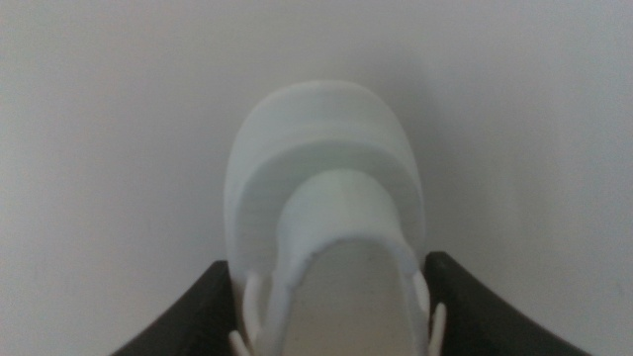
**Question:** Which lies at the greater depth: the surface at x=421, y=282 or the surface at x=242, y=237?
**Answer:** surface at x=421, y=282

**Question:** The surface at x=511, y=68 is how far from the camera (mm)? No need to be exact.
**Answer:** 127

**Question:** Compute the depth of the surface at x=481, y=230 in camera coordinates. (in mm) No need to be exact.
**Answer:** 145

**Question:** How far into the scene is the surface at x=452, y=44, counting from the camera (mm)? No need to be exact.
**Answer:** 122

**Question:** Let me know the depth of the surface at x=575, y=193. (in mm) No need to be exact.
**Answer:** 144

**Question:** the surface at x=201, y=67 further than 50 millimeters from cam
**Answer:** yep

